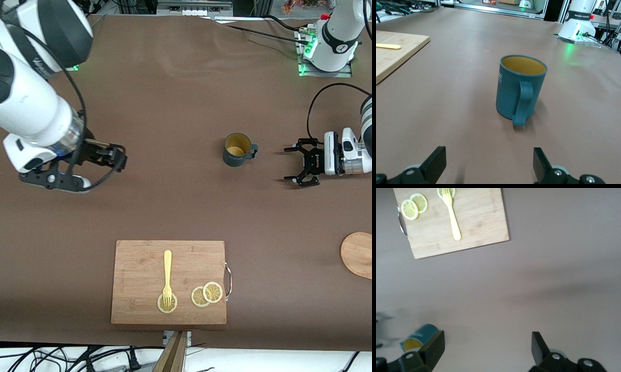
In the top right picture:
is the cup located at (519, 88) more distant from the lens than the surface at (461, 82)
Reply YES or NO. NO
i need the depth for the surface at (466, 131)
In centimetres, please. 23.5 centimetres
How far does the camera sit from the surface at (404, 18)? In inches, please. 32.9 inches
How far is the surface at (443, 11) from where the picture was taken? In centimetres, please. 119.3 centimetres
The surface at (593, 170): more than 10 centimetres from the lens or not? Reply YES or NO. YES
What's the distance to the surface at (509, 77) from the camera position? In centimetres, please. 22.8 centimetres
